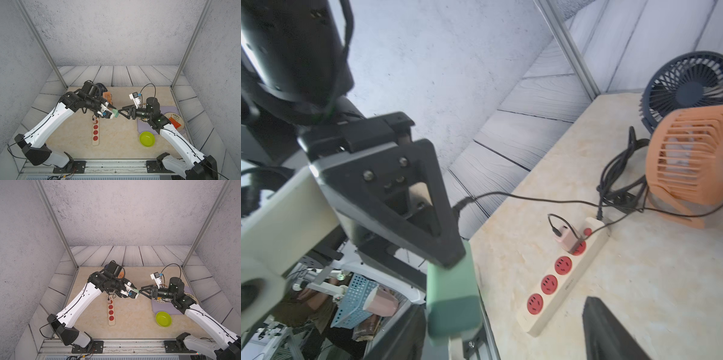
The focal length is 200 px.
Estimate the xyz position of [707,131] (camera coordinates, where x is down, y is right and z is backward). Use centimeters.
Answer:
(-5.5, 27.5, -23.6)

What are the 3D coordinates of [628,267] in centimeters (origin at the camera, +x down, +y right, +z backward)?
(13.9, 24.8, -32.3)

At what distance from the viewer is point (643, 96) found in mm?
373

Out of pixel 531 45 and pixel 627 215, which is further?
pixel 531 45

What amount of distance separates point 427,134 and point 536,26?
1.513ft

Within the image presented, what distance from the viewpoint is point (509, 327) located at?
41.4 cm

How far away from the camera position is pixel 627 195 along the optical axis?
0.37m

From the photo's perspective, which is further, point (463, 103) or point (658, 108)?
point (463, 103)

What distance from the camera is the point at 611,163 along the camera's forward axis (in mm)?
456

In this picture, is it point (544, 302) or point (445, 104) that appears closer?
point (544, 302)

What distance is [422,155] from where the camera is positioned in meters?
0.13

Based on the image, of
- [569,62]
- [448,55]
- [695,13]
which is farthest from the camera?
[569,62]

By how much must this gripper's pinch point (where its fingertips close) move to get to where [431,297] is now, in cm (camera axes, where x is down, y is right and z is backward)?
(-0.4, -3.4, -0.4)

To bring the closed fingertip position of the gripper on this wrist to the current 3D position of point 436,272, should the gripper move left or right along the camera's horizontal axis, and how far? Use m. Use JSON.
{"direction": "left", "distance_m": 0.033}

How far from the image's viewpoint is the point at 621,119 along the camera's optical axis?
53.9 centimetres

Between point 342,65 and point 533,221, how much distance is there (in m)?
0.50

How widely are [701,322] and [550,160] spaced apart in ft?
1.59

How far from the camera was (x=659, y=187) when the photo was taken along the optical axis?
28.3 centimetres

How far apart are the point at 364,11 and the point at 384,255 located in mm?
634

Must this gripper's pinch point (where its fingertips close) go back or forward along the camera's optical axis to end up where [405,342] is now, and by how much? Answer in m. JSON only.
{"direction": "back", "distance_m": 0.018}

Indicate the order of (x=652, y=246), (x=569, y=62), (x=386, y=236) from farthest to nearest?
(x=569, y=62) > (x=652, y=246) > (x=386, y=236)

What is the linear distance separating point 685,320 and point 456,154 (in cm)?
63.8

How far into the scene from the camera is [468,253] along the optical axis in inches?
4.32

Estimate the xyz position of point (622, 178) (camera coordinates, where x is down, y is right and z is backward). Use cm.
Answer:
(-0.2, 30.9, -43.0)

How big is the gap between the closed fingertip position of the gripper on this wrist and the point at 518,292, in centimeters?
41.1

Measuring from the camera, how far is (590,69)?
71.3 cm

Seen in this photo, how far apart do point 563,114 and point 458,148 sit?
402mm
